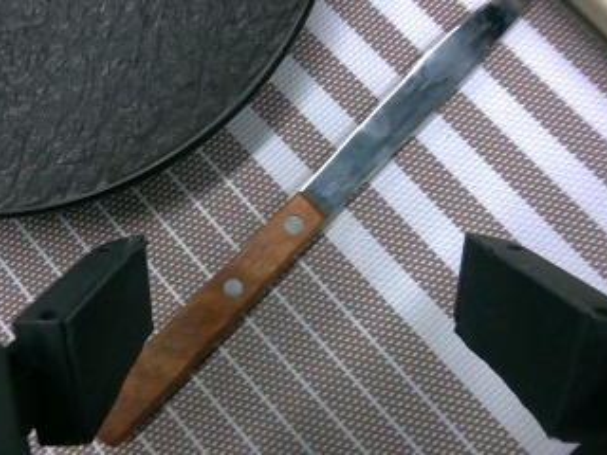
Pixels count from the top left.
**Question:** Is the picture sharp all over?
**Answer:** The middle is fairly sharp, but the far tip of the blade at the top looks a bit blurry.

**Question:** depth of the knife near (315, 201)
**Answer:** I'd estimate 0.140 m.

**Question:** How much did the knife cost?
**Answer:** Can't tell from the photo.

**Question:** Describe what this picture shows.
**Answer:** A knife with a wooden handle lies on a brown and white striped cloth beside a dark, textured, round-edged object, with two black gripper fingers at the sides.

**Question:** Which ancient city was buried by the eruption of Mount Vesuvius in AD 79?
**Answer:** Pompeii was buried by that eruption, along with nearby Herculaneum.

